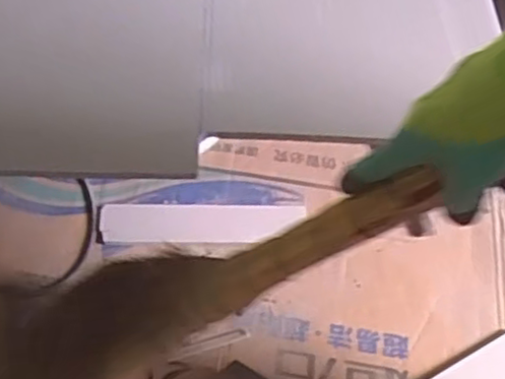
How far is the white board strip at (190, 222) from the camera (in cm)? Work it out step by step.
Opposite edges: (99, 215), (306, 216)
Real size ≈ 30.3 cm
Size in pixels = √((306 − 99)² + (216 − 215)²) = 207 px
Focal length ≈ 680 px
Depth = focal length × real size ÷ size in pixels = 680 × 30.3 ÷ 207 = 99.5 cm
